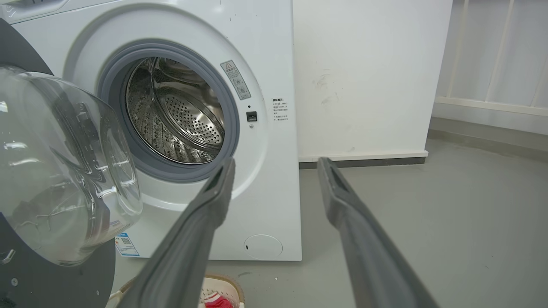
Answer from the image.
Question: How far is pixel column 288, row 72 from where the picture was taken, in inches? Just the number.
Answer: 16.1

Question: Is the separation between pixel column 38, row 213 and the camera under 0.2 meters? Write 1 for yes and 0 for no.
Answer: 0

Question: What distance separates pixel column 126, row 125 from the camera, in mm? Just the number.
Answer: 556

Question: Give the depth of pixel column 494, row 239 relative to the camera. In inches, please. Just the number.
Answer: 26.4

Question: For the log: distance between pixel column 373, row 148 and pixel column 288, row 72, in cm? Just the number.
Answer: 85.0

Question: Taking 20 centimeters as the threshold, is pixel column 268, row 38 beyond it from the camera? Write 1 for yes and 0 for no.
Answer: 1

